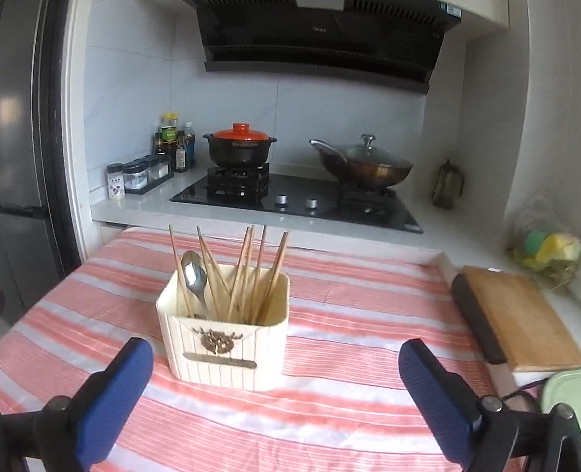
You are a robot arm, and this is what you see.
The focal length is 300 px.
[request] Say whether the black hob near x=295, y=201 is located less than 0.37m from the camera that shot this. Answer yes or no.
[reply] no
[request] The red-and-white striped cloth near x=329, y=431: more than 0.21m from the lens or not? Answer yes or no.
[reply] yes
[request] How far back from the lens is the wooden cutting board near x=520, y=318? Roughly is fine.
[reply] about 0.43m
